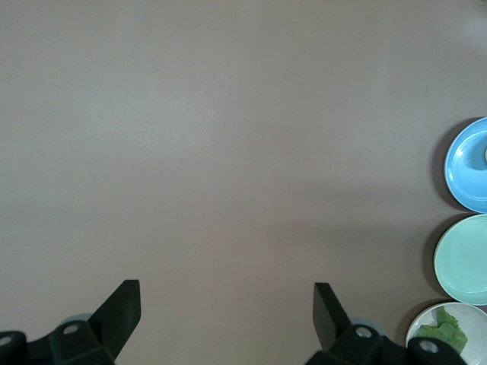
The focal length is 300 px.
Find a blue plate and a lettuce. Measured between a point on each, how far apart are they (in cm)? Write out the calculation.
Blue plate: at (466, 171), depth ≈ 59.8 cm
Lettuce: at (445, 332), depth ≈ 63.0 cm
Difference in the image plane ≈ 34.7 cm
Depth difference = 63.0 − 59.8 = 3.2 cm
Total distance = √(difference in the image plane² + depth difference²) = √(34.7² + 3.2²) = 34.8 cm
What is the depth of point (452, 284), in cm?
62.4
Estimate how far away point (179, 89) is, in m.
0.596
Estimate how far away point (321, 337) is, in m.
0.132
